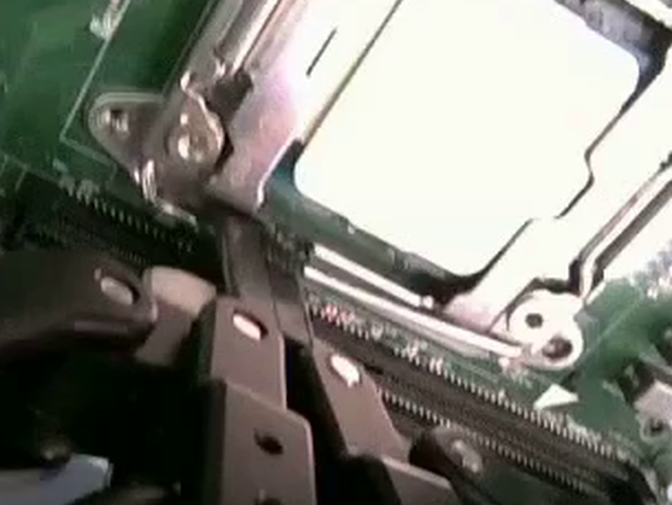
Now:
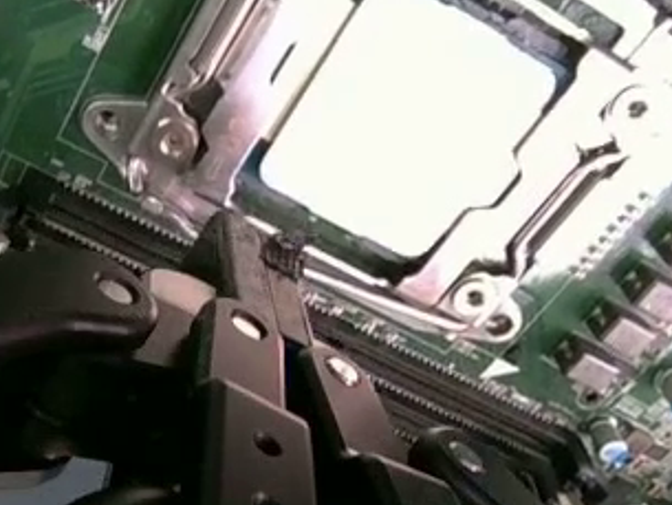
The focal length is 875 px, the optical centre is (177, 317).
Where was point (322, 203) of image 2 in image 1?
[362, 215]
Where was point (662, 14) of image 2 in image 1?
out of view
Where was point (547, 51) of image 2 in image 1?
[629, 38]
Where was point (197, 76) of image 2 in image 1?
[222, 66]
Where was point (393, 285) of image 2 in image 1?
[441, 306]
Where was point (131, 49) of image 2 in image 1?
[145, 36]
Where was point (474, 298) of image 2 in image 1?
[533, 320]
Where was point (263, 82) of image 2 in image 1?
[298, 74]
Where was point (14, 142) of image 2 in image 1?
[10, 143]
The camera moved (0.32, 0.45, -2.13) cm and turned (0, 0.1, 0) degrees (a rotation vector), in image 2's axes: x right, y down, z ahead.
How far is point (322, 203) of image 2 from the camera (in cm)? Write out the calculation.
Match in image 1: (362, 215)
Lens distortion: small
Corrected for the turn = (362, 215) rotated by (0, -0.1, 0) degrees = (360, 215)
Disparity in x = 360 − 322 = 38 px
Pixels from centre = 360 − 177 = 183 px
Depth = (focal length × move right − pixels from centre × move ahead) ÷ disparity = (875 × 0.32 − 183 × (-2.13)) ÷ 38 = (280 − (-389.79)) ÷ 38 = 669.79 ÷ 38 = 17.6 cm
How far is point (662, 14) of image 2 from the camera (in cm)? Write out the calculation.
Match in image 1: out of view, so can't triangulate
Estimated depth ≈ 15.1 cm
